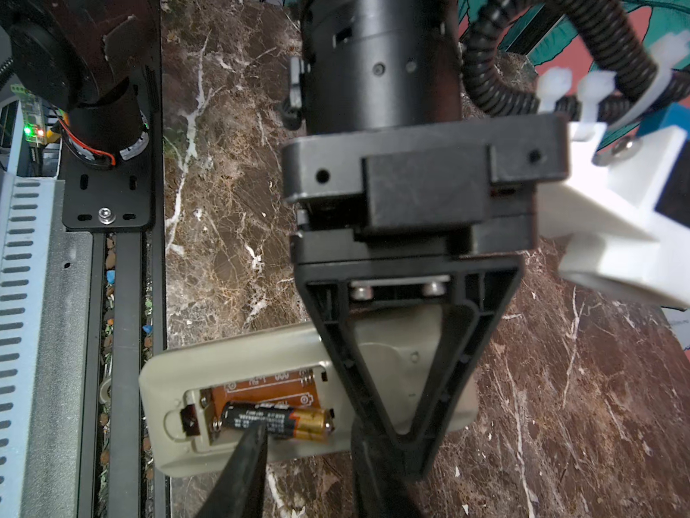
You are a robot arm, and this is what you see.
Prompt: What is the separation between the fingertips and the remote control seen at (174, 385), in centimeters?
Response: 6 cm

